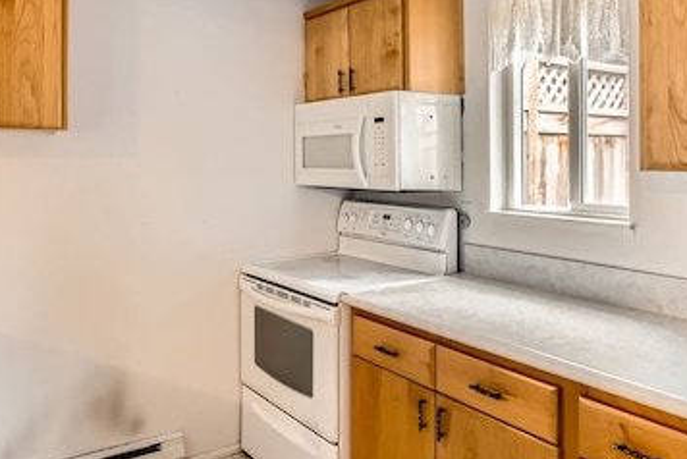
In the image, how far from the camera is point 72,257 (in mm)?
2520

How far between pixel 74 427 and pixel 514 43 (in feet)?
7.97

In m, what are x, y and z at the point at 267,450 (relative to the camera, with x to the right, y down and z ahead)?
(-0.35, 0.98, 2.83)

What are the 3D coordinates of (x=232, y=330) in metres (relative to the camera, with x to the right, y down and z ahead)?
(-0.54, 0.48, 2.99)

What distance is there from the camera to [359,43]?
269 centimetres

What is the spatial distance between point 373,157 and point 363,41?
1.79 ft

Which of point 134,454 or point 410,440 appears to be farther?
point 134,454

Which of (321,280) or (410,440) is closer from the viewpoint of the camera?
(410,440)

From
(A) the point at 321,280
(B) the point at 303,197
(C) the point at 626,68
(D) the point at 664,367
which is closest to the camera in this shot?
(D) the point at 664,367

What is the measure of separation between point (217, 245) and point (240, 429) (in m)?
0.91

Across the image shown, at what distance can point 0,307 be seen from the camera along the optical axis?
7.83 ft

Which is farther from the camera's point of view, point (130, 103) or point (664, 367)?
point (130, 103)

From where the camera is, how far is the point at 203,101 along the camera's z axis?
2775 mm

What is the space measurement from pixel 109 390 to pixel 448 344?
1552 millimetres

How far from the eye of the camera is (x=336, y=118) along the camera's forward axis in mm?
2758

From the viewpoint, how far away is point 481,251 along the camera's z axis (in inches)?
104

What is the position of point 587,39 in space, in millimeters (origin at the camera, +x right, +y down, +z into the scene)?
(895, -702, 2179)

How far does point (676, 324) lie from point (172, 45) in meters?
2.24

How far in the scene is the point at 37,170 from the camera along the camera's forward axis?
7.87 feet

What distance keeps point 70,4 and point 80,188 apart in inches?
30.1

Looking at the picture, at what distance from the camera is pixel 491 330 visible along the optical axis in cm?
186

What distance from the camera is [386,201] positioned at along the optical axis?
10.2 ft

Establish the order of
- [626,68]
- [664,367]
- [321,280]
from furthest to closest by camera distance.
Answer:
[321,280], [626,68], [664,367]
